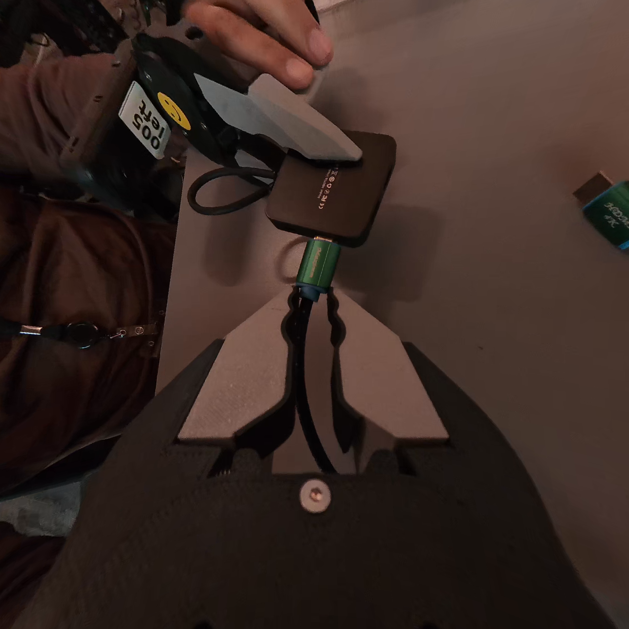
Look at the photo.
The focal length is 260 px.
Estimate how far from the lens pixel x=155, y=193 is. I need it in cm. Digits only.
51.4
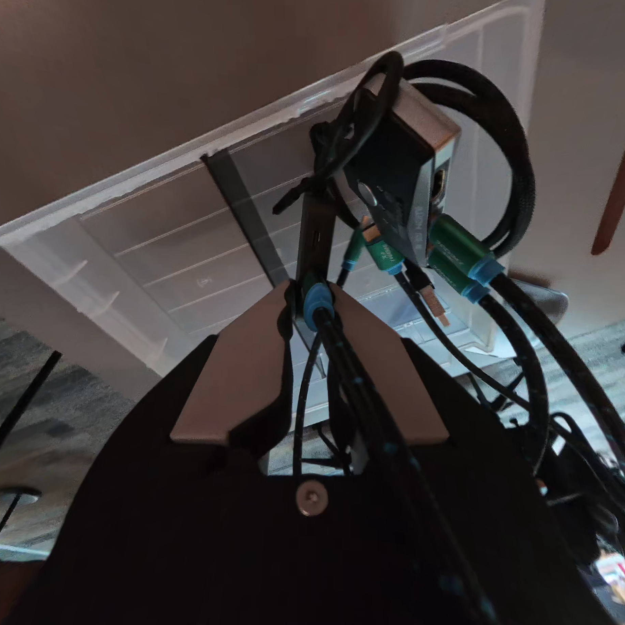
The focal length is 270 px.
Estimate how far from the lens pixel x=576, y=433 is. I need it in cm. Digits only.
137.7
